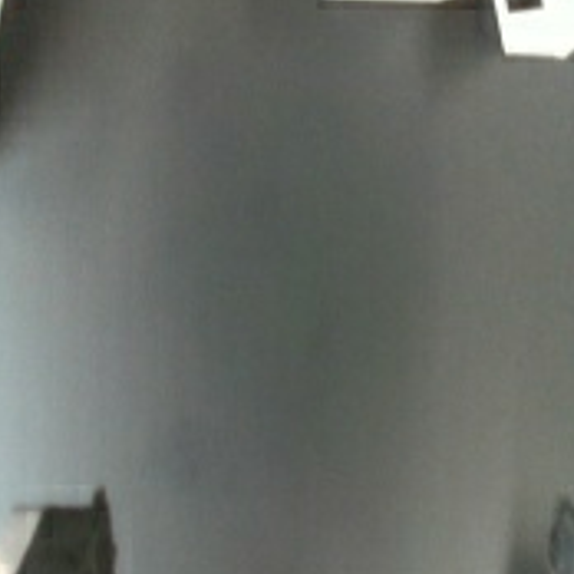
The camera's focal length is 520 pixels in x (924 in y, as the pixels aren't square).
What distance is the surface at (212, 173) from the camera at in mm?

138

how far away is the surface at (496, 460) from the camera in this shot
Report lengths in mm.

147

How much is the distance from the surface at (496, 460) to the surface at (212, 173) in mm?

91

How far is the surface at (192, 133) from the surface at (308, 536) in mm?

72

Is the surface at (493, 255) less than 300mm from the camera? Write 1 for yes and 0 for no.

1

